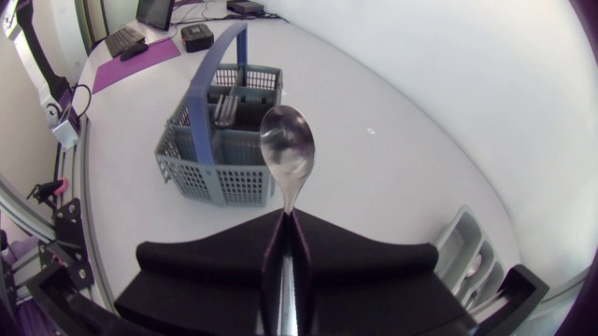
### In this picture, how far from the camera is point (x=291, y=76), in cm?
~56.9 cm

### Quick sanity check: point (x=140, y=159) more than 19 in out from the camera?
no

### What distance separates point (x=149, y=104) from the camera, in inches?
~17.3 in

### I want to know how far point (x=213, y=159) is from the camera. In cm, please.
~22.1 cm

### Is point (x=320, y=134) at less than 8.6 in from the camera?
no

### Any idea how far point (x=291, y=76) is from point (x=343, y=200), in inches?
~15.0 in

